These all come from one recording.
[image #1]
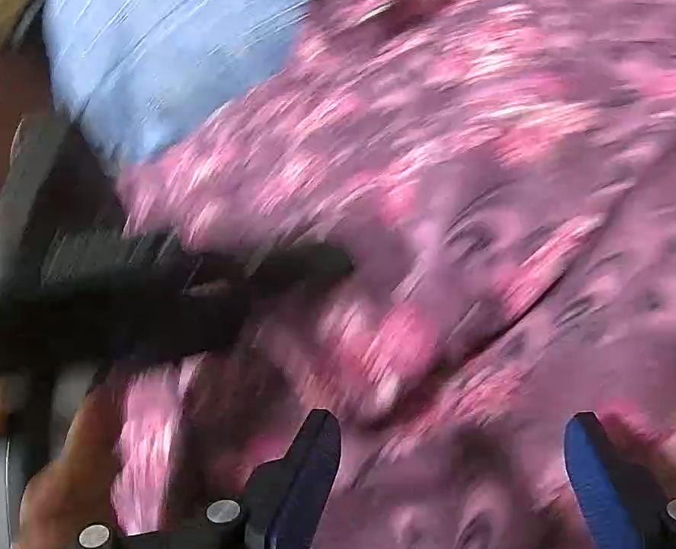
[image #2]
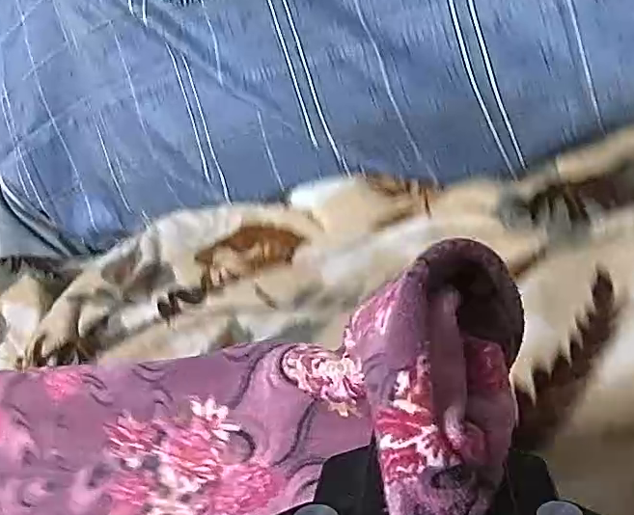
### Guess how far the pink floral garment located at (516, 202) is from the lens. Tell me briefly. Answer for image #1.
Roughly 5.8 inches from the viewpoint.

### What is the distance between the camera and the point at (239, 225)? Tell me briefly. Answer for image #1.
Close to 12.3 inches.

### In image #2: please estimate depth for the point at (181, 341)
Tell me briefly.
Depth: 19.5 inches.

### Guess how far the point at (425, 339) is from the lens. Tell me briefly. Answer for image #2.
Looks like 3.9 inches.

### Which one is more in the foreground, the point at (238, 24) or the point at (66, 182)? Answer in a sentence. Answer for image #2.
That would be the point at (238, 24).

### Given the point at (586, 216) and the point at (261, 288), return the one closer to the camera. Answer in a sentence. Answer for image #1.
That's the point at (586, 216).

